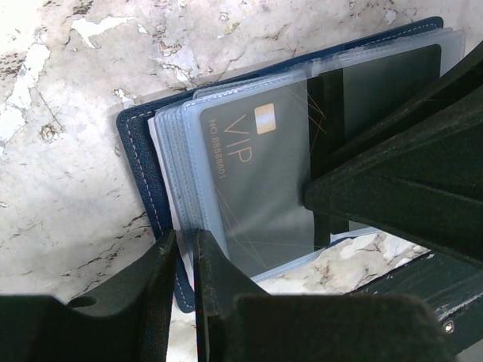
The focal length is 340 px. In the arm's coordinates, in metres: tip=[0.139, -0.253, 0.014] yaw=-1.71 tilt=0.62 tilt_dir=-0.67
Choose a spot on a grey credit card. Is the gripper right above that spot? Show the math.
Grey credit card: at (253, 126)
Going straight down, the gripper lands at: (180, 229)
Offset right in the image ~ 0.028 m
Offset up in the image ~ 0.047 m
Image right, in the arm's axes = (cos(yaw), sin(yaw)) = (cos(-1.71), sin(-1.71)) = (-0.139, -0.990)
Image up, in the arm's axes = (-sin(yaw), cos(yaw)) = (0.990, -0.139)
Move = offset right * image right + offset up * image up = 0.028 * (-0.139, -0.990) + 0.047 * (0.990, -0.139) = (0.043, -0.034) m
Target = tip + move = (0.139, -0.253) + (0.043, -0.034) = (0.182, -0.287) m
Distance to move = sqrt(0.043**2 + (-0.034)**2) = 0.055 m
Lined up (within 0.02 m)? 0.055 >= 0.02, so no
